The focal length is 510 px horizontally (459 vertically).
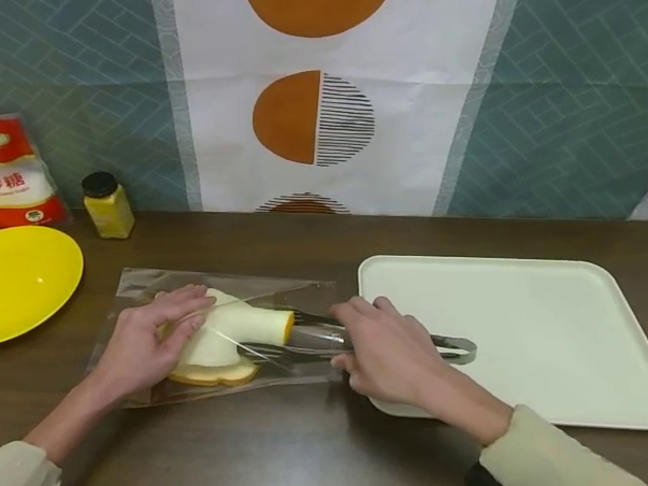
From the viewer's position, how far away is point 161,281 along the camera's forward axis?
2.062 feet

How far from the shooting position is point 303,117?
0.62m

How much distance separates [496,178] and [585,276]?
0.552 feet

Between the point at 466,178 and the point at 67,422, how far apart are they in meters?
0.55

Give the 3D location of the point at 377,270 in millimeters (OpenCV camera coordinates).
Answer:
(64, 36, 637)

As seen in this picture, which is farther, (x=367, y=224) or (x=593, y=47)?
(x=367, y=224)

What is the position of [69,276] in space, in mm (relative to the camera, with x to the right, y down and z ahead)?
(-315, 46, 610)

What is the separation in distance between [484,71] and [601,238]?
0.34m

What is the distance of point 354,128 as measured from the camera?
0.62m

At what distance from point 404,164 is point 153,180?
342mm

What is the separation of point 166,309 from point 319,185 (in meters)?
0.31

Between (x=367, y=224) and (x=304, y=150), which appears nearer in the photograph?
(x=304, y=150)

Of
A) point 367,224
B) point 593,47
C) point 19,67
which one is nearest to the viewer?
point 19,67

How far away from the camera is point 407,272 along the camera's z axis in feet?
2.07

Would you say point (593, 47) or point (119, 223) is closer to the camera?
point (593, 47)

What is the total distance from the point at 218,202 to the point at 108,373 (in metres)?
0.34

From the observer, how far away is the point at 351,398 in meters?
0.55

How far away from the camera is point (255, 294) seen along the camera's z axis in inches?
22.57

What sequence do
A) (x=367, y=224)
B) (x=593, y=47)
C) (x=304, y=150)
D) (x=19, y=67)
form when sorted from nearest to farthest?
1. (x=19, y=67)
2. (x=593, y=47)
3. (x=304, y=150)
4. (x=367, y=224)

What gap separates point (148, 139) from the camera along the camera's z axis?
0.61 meters

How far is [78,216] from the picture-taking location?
2.323ft

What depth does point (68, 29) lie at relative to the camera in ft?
1.51

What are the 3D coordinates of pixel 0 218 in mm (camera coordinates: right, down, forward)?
(-449, -36, 666)
